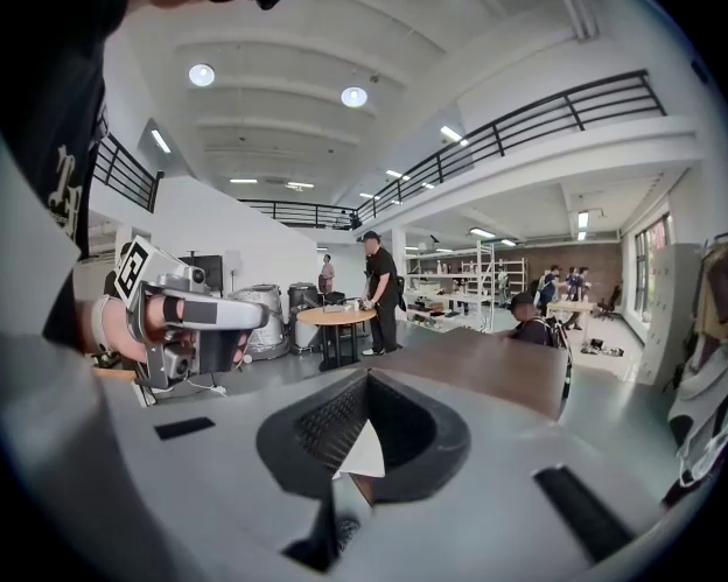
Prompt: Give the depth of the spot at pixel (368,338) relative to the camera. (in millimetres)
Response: 3248 millimetres

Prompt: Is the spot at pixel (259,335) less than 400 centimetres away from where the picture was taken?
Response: yes

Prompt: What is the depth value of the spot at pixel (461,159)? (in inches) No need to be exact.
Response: 98 inches

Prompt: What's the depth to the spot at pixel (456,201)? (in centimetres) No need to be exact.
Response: 255 centimetres

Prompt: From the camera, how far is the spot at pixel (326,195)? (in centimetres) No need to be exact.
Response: 736 centimetres

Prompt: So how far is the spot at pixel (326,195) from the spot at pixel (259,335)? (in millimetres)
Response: 7099 millimetres

